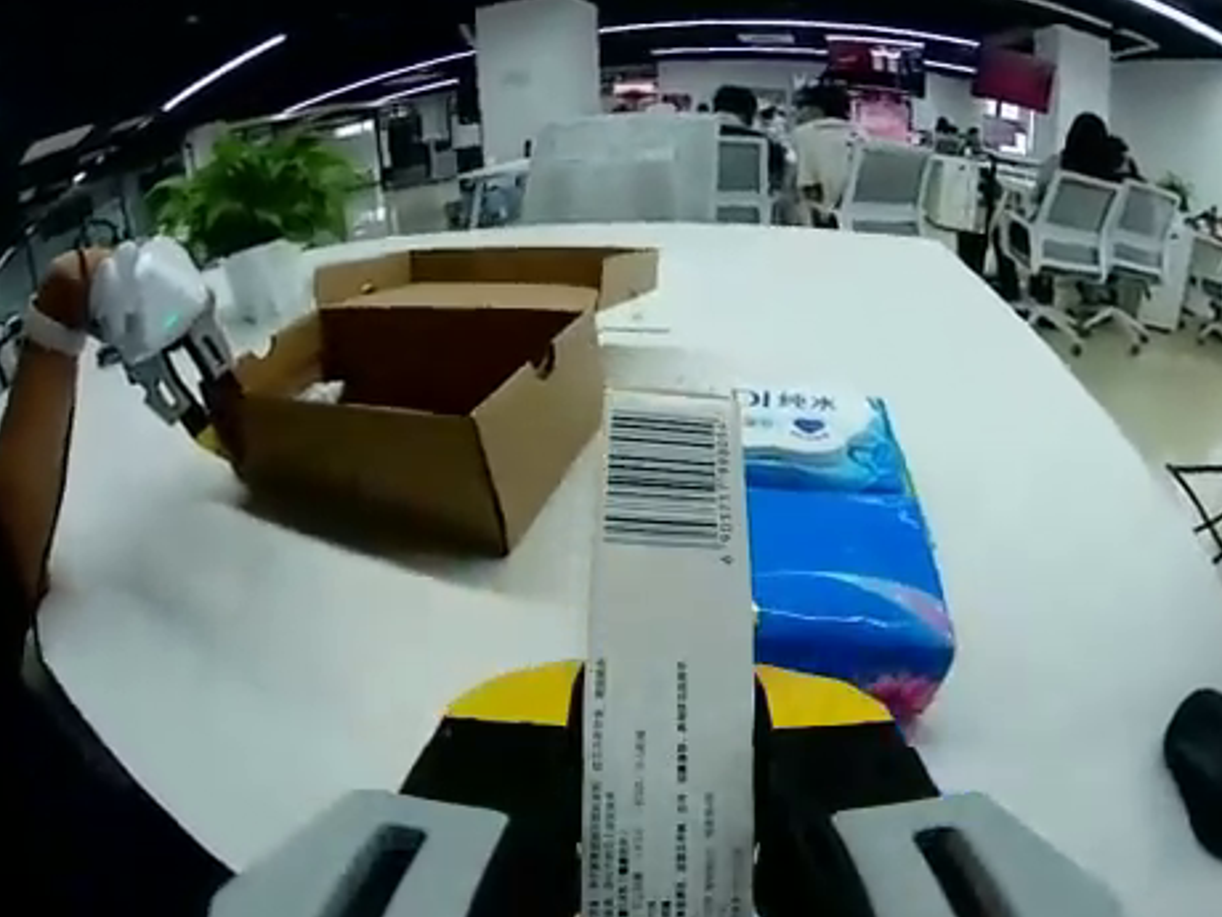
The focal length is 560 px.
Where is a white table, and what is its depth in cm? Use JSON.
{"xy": [341, 647], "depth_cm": 24.7}
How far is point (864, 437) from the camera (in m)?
0.29
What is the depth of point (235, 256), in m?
0.71
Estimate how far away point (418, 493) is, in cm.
30.4
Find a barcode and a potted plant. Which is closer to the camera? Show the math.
Barcode: pixel (668, 477), depth ≈ 10.0 cm
Potted plant: pixel (259, 195), depth ≈ 68.7 cm
Comparison: 10.0 < 68.7
Answer: barcode
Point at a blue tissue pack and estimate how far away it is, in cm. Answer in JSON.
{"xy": [830, 540], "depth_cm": 22.2}
